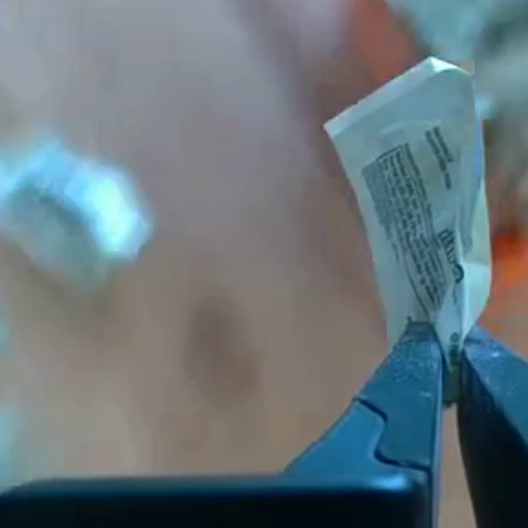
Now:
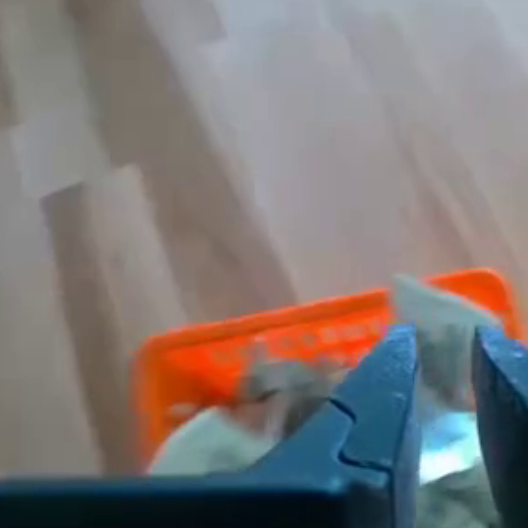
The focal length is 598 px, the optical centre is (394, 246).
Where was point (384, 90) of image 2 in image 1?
out of view
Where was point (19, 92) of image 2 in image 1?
out of view
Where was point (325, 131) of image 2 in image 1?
out of view
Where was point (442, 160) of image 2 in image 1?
out of view
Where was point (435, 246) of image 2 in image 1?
out of view
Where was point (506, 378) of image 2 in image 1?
on the gripper
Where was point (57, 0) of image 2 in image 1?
out of view
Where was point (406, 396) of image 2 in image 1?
on the gripper
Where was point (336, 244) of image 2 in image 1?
out of view
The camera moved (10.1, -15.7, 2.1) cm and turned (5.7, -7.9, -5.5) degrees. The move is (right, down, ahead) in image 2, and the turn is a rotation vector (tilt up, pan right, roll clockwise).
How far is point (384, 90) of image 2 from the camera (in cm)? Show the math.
In image 1: out of view, so can't triangulate
Depth ≈ 27.5 cm
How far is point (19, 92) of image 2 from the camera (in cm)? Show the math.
In image 1: out of view, so can't triangulate
Depth ≈ 27.5 cm
